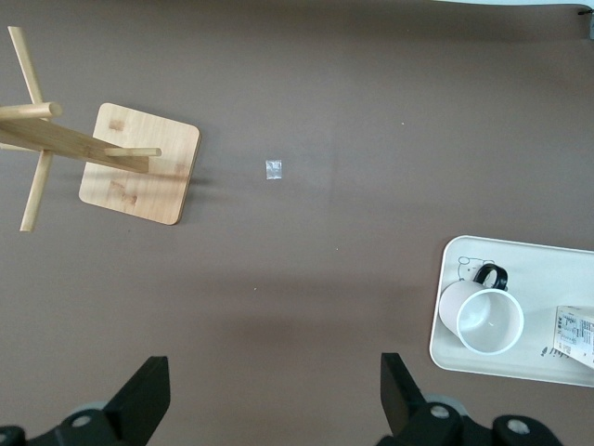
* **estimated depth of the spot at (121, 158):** 47.7 centimetres
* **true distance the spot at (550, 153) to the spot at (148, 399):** 65.9 centimetres
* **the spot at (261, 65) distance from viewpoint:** 56.2 centimetres
